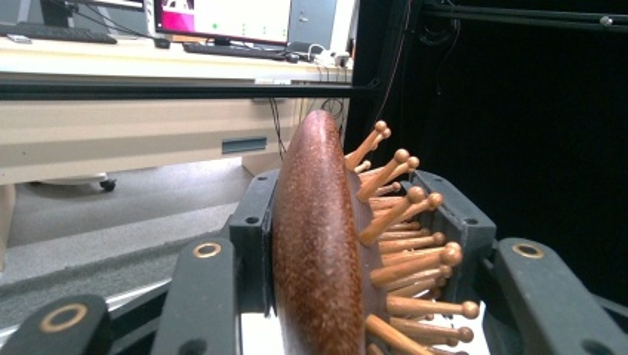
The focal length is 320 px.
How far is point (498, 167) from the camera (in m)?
1.17
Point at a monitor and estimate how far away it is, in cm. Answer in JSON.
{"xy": [252, 21], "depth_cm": 152.8}
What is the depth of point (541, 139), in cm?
103.3
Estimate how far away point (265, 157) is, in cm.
177.3
